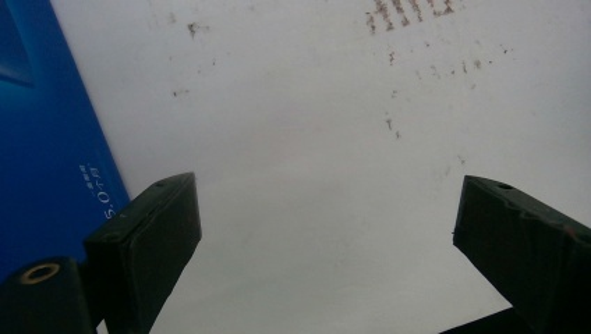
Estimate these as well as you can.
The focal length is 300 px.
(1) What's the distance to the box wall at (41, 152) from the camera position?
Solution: 13 cm or so.
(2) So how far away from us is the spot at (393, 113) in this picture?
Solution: About 21 cm.
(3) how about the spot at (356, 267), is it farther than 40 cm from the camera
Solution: no
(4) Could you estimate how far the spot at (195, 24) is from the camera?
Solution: Looks like 19 cm.
